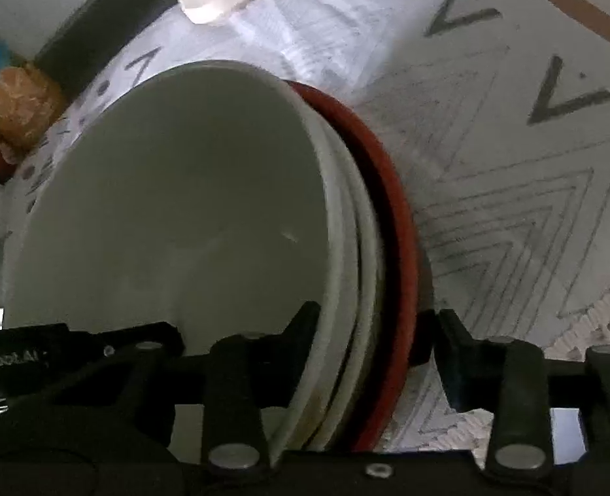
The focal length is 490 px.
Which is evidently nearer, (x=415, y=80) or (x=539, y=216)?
(x=539, y=216)

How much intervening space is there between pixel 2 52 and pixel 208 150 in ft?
1.285

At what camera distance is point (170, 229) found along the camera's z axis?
190 mm

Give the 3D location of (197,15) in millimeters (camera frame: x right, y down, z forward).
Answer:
(-96, -190, 369)

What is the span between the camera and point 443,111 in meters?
0.231

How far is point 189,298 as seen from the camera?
0.192 m

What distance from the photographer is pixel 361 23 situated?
0.937 ft

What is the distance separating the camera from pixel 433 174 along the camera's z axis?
0.222 metres

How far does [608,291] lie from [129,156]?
19.7cm

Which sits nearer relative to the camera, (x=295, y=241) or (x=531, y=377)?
(x=531, y=377)

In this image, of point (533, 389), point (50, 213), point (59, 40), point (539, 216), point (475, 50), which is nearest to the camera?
point (533, 389)

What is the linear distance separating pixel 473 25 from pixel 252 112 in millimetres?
166

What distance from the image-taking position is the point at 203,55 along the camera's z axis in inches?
14.21

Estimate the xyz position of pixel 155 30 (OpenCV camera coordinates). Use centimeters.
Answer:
(-14.9, -20.1, 41.8)

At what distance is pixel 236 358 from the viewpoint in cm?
9.1

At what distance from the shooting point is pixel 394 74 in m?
0.255

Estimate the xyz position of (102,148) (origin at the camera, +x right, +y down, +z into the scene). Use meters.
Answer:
(-0.078, -0.035, 0.171)

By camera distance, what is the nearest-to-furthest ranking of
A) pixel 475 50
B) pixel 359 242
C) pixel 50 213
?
pixel 359 242, pixel 50 213, pixel 475 50

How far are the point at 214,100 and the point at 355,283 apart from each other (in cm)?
8.6

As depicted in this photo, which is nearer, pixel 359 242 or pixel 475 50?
pixel 359 242

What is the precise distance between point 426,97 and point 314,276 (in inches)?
5.01

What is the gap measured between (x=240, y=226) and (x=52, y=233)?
2.98 inches

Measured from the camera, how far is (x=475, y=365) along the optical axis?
0.302 feet
